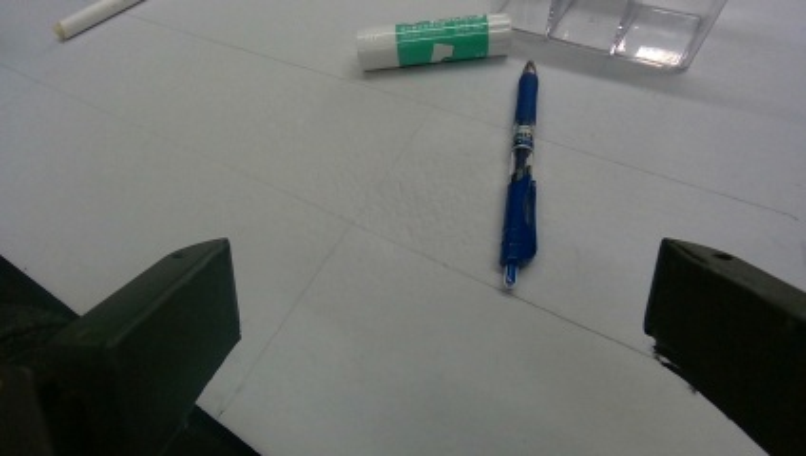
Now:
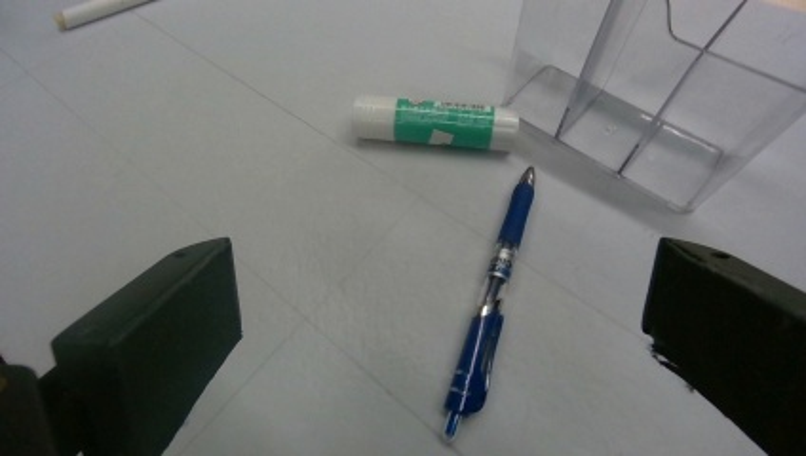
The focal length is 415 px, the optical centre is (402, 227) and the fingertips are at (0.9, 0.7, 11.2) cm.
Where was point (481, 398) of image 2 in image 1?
[533, 245]
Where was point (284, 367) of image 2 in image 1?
[341, 266]
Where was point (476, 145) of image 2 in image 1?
[475, 53]
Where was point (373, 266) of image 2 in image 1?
[404, 169]
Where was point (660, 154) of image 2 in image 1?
[645, 31]
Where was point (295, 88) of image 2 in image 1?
[295, 44]
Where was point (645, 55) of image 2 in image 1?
out of view
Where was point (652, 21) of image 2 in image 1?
out of view
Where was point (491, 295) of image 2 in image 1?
[521, 163]
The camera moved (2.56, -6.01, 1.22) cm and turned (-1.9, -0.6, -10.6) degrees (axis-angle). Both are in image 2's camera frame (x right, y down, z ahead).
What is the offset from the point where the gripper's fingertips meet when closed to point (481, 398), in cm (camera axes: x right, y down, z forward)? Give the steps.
In image 1: (533, 245)
Lens distortion: small
Without the rotation = (533, 245) rotated by (1.9, 0.6, 10.6) degrees = (533, 256)
Shift in y = 256 - 398 = -142 px
Pixels from centre = 256 - 227 = 29 px
Depth = (focal length × move down - pixels from centre × move ahead) / shift = (415 × (-6.01) - 29 × 1.22) / (-142) = (-2494.15 - 35.38) / (-142) = -2529.53 / (-142) = 17.8 cm
Right of the camera = (x - centre x) × depth / focal length = (481 - 402) × 17.8 / 415 = 3.4 cm
Down from the camera = (y - centre y) × depth / focal length = (398 - 227) × 17.8 / 415 = 7.3 cm
From the fingertips = (right, down, depth) - fingertips = (3.4, 7.3, 17.8) - (0.9, 0.7, 11.2) = (2.5, 6.6, 6.6) cm
If I closed now, would that point be between the fingertips? no
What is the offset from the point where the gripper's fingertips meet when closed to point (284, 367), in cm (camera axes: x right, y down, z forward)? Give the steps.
In image 1: (341, 266)
Lens distortion: small
Without the rotation = (341, 266) rotated by (1.9, 0.6, 10.6) degrees = (341, 241)
Shift in y = 241 - 367 = -126 px
Pixels from centre = 241 - 227 = 14 px
Depth = (focal length × move down - pixels from centre × move ahead) / shift = (415 × (-6.01) - 14 × 1.22) / (-126) = (-2494.15 - 17.08) / (-126) = -2511.23 / (-126) = 19.9 cm
Right of the camera = (x - centre x) × depth / focal length = (284 - 402) × 19.9 / 415 = -5.7 cm
Down from the camera = (y - centre y) × depth / focal length = (367 - 227) × 19.9 / 415 = 6.7 cm
From the fingertips = (right, down, depth) - fingertips = (-5.7, 6.7, 19.9) - (0.9, 0.7, 11.2) = (-6.6, 6.0, 8.7) cm
If I closed now, would that point be between the fingertips? no
